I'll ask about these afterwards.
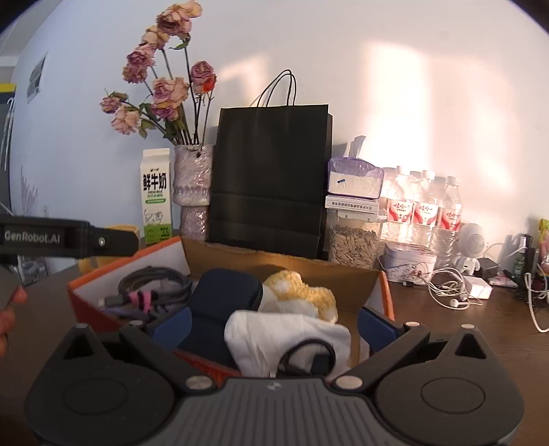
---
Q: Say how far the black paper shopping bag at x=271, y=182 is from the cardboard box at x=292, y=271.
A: 24.9 centimetres.
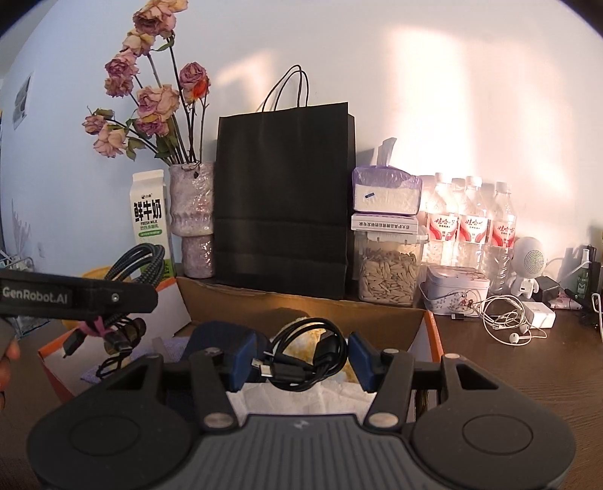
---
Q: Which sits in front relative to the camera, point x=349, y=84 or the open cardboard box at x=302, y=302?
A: The open cardboard box at x=302, y=302.
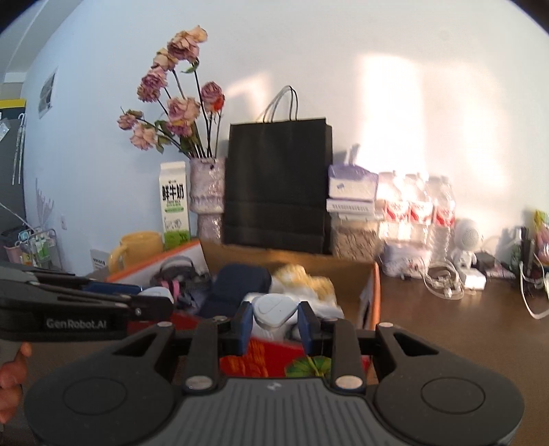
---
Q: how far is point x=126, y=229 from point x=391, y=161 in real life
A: 103.3 centimetres.
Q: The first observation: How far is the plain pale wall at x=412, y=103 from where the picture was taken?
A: 46.5 centimetres.
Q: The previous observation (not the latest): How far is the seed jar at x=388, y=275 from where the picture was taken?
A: 43.8 centimetres.
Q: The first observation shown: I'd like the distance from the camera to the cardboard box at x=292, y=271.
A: 33.5 centimetres.
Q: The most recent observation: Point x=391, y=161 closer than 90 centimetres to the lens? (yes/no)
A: Yes.
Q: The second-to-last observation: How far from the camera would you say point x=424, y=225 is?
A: 46.9 centimetres.
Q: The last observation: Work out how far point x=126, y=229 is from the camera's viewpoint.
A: 97.6 centimetres.
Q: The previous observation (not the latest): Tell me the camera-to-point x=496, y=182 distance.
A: 42.2 centimetres.
